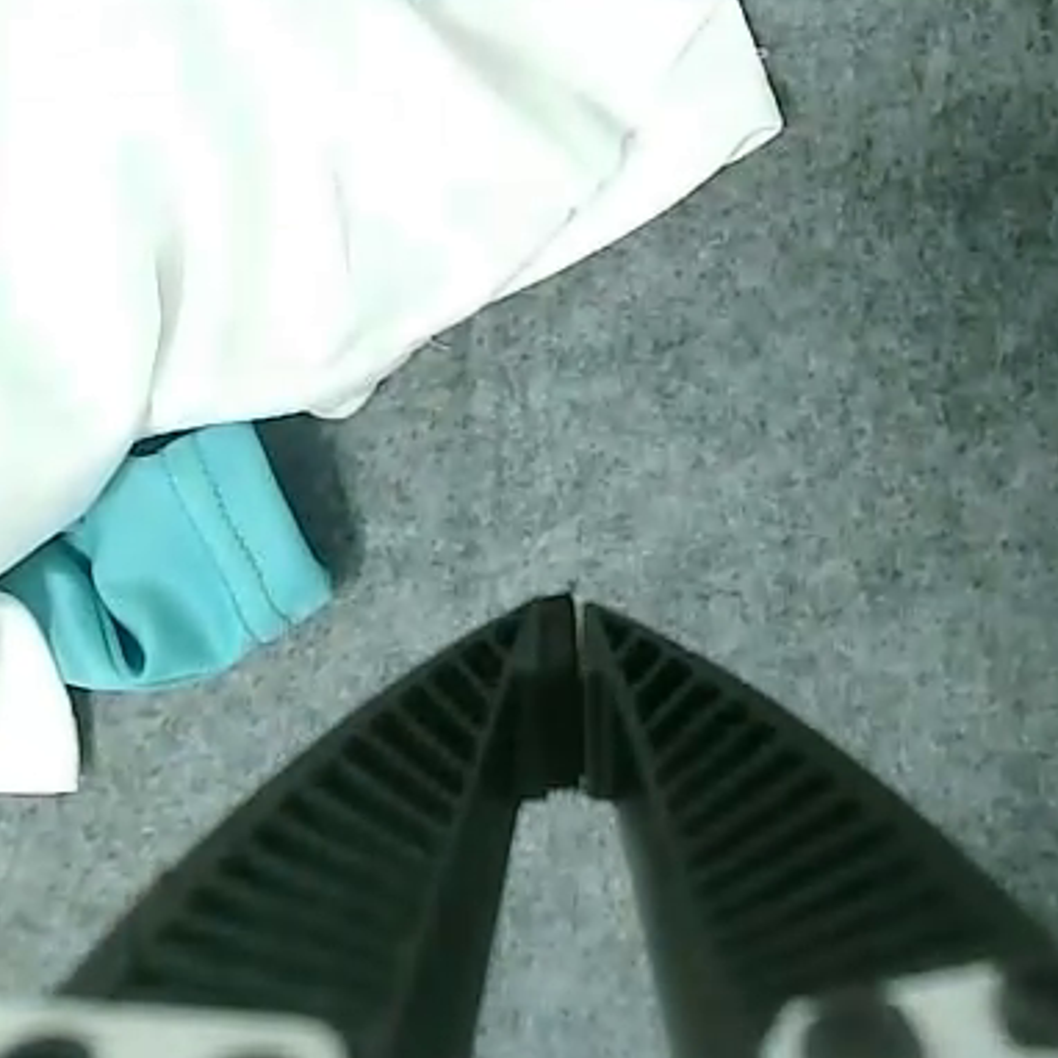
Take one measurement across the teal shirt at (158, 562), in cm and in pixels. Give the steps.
Real span ~ 4.2 cm
Opposite edges: (109, 482), (223, 668)
Span in pixels = sqrt((223 - 109)**2 + (668 - 482)**2) = 218 px
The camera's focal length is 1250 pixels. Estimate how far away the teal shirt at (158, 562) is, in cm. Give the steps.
Depth = focal length * real span / span in pixels = 1250 * 4.2 / 218 = 24.1 cm
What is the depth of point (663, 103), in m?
0.243
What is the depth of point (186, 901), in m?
0.087
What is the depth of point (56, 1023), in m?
0.074
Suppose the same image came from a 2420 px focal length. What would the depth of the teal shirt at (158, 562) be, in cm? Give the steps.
Depth = focal length * real span / span in pixels = 2420 * 4.2 / 218 = 46.6 cm
